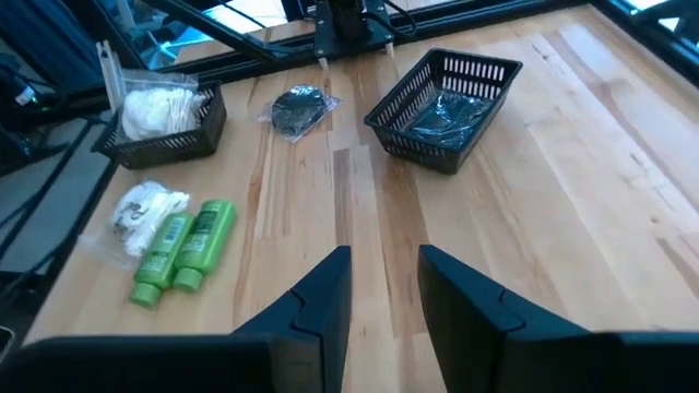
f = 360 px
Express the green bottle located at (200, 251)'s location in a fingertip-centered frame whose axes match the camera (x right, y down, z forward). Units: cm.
(-16.1, 3.4, 23.1)
